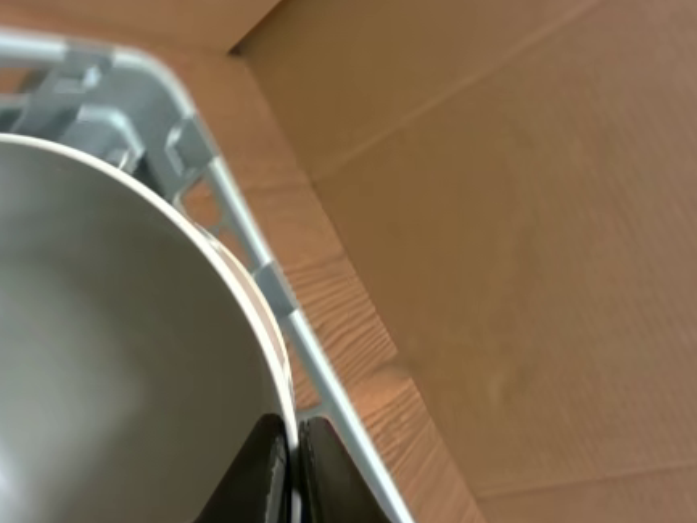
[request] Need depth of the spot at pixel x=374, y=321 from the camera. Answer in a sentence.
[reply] From the viewpoint of this photo, the spot at pixel x=374, y=321 is 54.5 cm away.
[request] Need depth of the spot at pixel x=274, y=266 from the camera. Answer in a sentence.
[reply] From the viewpoint of this photo, the spot at pixel x=274, y=266 is 28.3 cm away.
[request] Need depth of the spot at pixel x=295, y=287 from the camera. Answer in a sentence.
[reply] From the viewpoint of this photo, the spot at pixel x=295, y=287 is 46.0 cm away.
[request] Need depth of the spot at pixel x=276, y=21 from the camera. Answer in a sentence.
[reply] From the viewpoint of this photo, the spot at pixel x=276, y=21 is 54.8 cm away.
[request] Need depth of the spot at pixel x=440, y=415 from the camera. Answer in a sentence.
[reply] From the viewpoint of this photo, the spot at pixel x=440, y=415 is 55.9 cm away.
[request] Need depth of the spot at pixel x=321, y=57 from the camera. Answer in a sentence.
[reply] From the viewpoint of this photo, the spot at pixel x=321, y=57 is 53.7 cm away.
